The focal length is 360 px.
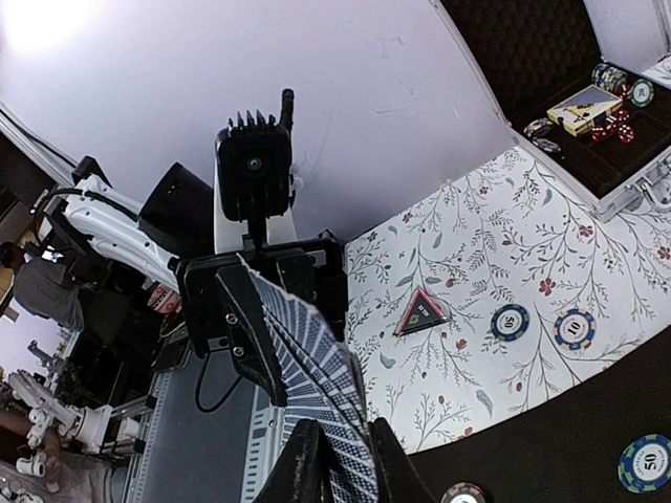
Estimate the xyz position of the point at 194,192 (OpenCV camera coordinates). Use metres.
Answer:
(-0.107, -0.043, 0.251)

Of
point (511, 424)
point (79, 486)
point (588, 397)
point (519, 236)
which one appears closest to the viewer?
point (588, 397)

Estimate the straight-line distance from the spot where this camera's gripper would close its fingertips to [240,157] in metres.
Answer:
0.126

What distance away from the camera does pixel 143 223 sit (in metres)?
0.242

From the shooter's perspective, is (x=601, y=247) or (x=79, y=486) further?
(x=79, y=486)

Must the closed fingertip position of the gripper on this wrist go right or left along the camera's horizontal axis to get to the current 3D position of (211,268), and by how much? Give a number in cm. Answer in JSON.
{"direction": "left", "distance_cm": 6.9}

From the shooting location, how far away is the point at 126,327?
2233mm

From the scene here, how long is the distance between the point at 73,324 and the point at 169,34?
2607mm

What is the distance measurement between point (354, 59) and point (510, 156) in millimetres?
255

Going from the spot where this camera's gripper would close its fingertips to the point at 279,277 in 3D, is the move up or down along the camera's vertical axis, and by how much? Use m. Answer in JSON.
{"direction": "up", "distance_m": 0.038}

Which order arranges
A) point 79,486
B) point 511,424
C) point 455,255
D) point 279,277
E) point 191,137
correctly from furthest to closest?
point 79,486, point 191,137, point 455,255, point 511,424, point 279,277

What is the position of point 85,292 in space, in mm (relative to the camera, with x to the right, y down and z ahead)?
(-1868, 317, 2179)

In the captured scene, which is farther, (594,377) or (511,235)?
(511,235)

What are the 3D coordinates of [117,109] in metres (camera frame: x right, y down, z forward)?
(-0.363, -0.232, 0.482)

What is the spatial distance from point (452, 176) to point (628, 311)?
14.68 inches

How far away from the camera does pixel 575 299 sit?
11.03 inches

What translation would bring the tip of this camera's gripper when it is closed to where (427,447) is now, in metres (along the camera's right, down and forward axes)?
(0.082, 0.132, 0.198)

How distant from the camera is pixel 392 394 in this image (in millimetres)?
355

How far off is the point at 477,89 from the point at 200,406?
69.8 cm

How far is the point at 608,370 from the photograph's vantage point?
0.221 metres

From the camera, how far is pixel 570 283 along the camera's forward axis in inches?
11.50

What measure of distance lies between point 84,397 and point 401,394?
304.4cm

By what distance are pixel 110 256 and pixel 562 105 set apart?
2.071ft

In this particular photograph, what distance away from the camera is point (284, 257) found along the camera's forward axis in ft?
0.637

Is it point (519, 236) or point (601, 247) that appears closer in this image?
point (601, 247)

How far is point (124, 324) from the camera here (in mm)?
2152

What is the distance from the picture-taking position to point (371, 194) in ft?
1.937
